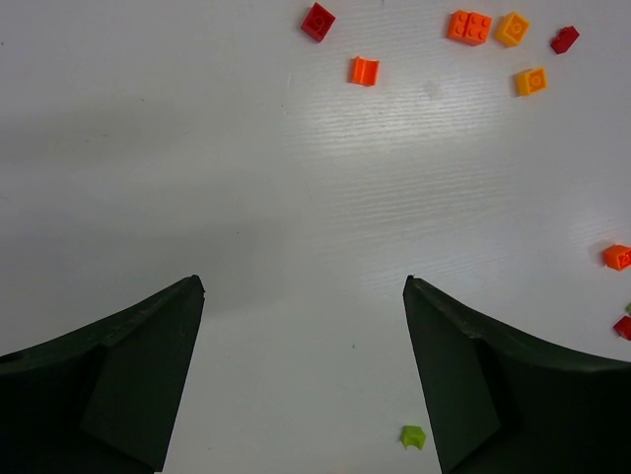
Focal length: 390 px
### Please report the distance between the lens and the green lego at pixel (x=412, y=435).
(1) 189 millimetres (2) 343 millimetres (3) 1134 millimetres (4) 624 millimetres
2

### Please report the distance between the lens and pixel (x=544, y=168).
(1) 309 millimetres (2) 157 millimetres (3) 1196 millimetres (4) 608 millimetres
1

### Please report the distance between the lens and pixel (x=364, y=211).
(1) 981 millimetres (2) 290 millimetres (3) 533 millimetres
2

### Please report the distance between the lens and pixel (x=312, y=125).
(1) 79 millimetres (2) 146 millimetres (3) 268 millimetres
3

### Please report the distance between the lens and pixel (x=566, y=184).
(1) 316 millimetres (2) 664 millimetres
1

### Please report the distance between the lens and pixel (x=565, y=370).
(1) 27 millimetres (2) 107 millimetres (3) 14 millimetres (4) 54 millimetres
4

